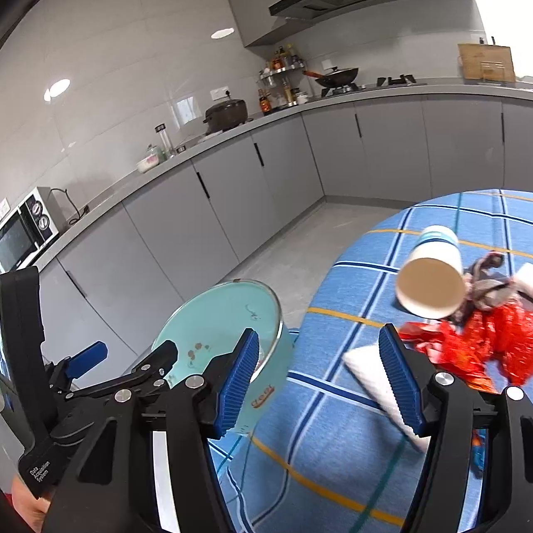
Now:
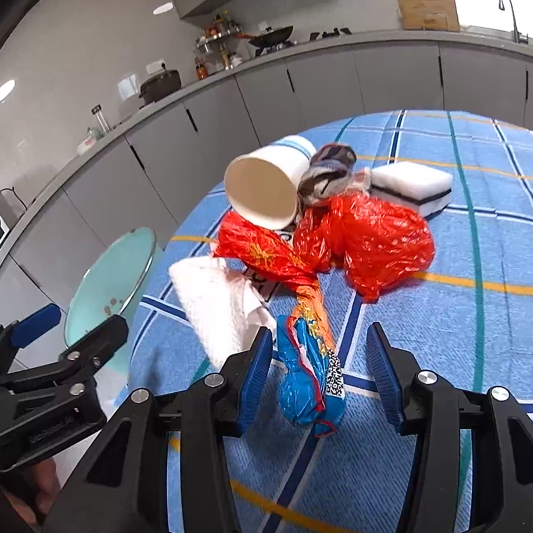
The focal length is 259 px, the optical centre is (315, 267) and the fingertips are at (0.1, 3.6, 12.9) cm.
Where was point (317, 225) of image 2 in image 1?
[482, 326]
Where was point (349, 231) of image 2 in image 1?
[516, 339]
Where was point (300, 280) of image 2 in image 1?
[478, 373]
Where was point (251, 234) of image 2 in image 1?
[459, 341]
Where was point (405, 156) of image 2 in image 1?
[517, 249]
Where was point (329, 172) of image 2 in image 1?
[500, 284]
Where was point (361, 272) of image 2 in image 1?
[515, 366]
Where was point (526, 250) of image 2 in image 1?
out of view
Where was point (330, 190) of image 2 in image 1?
[498, 300]
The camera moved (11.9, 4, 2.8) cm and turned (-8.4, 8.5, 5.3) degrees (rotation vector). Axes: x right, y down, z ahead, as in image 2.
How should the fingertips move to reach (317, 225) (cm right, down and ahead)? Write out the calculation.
Same point in image 1: (482, 326)
Lens distortion: too large to triangulate
Depth by eye ≈ 17.9 cm
Right of the camera = (x − centre x) × depth ÷ focal length = (317 − 315) × 17.9 ÷ 259 = 0.1 cm
Down from the camera = (y − centre y) × depth ÷ focal length = (225 − 267) × 17.9 ÷ 259 = -2.9 cm
From the fingertips = (right, down, depth) − fingertips = (0.1, -2.9, 17.9) − (0.1, 3.6, 12.9) = (0.0, -6.5, 5.0) cm
Is that point where the fingertips would close? no
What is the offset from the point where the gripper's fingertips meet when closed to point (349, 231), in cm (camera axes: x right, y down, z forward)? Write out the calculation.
Same point in image 1: (516, 339)
Lens distortion: too large to triangulate
Depth by eye ≈ 15.3 cm
Right of the camera = (x − centre x) × depth ÷ focal length = (349 − 315) × 15.3 ÷ 259 = 2.0 cm
Down from the camera = (y − centre y) × depth ÷ focal length = (231 − 267) × 15.3 ÷ 259 = -2.1 cm
From the fingertips = (right, down, depth) − fingertips = (2.0, -2.1, 15.3) − (0.1, 3.6, 12.9) = (1.9, -5.7, 2.4) cm
Is that point where the fingertips would close? no
